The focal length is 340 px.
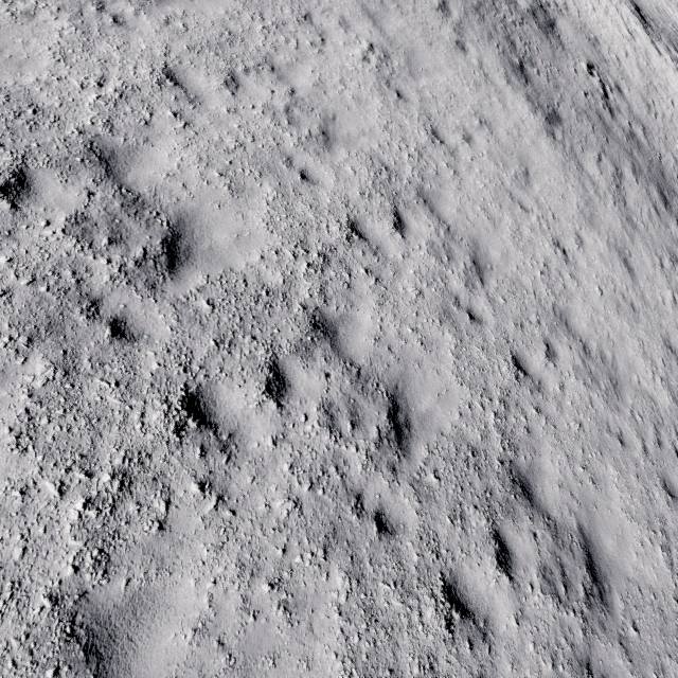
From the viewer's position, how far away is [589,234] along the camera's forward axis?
31.1 ft

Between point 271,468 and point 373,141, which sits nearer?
point 271,468

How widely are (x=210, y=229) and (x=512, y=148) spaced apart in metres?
8.82

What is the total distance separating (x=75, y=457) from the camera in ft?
11.5

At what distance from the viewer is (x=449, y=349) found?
608 centimetres

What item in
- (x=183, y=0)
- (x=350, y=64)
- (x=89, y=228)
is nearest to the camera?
(x=89, y=228)

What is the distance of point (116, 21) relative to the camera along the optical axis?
5.90 meters

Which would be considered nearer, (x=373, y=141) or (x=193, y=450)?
(x=193, y=450)

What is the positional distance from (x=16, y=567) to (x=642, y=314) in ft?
42.4

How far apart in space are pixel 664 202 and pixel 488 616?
606 inches

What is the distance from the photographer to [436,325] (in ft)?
20.2

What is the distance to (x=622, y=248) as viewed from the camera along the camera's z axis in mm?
9961

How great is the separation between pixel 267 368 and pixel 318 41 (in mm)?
7905

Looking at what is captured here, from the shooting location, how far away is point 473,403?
5836mm

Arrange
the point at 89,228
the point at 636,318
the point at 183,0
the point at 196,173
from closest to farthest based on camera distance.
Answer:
the point at 89,228 → the point at 196,173 → the point at 183,0 → the point at 636,318

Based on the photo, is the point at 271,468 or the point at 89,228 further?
the point at 89,228

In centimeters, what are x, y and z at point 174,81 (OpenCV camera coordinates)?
(-287, -449, 590)

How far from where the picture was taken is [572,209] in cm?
961

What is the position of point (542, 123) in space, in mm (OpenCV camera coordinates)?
(6439, -6807, 10703)

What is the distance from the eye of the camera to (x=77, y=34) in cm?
553

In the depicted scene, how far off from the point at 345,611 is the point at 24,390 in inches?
168

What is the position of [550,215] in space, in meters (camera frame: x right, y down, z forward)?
(5.65, -3.30, 9.05)

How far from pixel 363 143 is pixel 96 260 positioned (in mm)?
5611
